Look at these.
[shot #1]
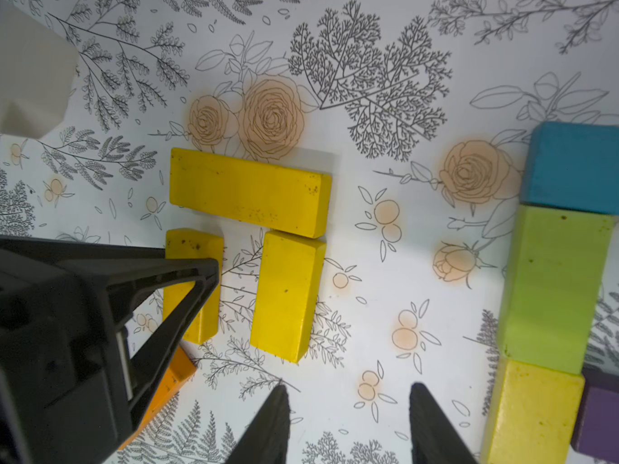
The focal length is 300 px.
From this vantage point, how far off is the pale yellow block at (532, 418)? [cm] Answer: 11.9
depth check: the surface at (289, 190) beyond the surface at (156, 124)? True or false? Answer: false
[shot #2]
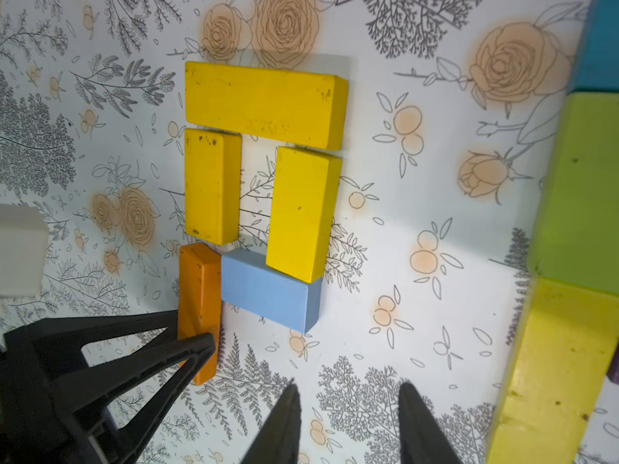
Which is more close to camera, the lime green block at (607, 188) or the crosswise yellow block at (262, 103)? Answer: lime green block
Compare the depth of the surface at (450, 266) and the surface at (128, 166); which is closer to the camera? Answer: surface at (450, 266)
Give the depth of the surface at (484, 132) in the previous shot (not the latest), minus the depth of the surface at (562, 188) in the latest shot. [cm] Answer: 3.0
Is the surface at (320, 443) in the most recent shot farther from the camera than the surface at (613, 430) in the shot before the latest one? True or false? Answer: true
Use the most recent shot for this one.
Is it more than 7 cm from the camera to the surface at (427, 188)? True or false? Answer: true
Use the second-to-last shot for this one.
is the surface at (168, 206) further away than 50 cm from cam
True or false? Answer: false
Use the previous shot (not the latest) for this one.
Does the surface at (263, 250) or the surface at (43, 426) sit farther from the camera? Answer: surface at (263, 250)
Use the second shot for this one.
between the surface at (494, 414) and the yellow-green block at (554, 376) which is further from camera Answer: surface at (494, 414)
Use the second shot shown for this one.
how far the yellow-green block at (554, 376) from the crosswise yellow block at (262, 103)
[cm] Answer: 16.6
